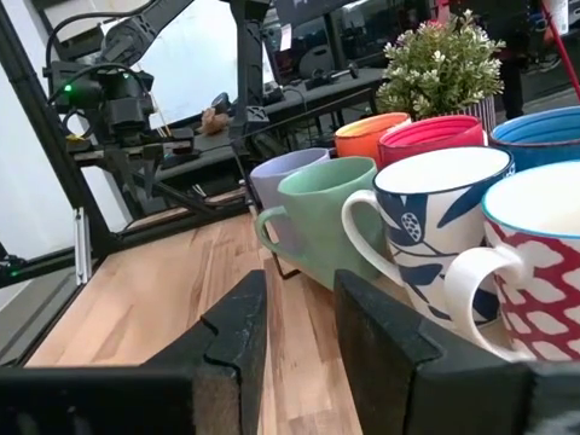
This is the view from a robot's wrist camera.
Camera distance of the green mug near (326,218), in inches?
12.6 inches

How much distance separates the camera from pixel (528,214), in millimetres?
202 millimetres

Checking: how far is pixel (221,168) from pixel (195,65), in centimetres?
257.1 centimetres

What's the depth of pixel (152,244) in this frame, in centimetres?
75.5 centimetres

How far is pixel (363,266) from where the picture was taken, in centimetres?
34.4 centimetres

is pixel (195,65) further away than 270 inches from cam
No

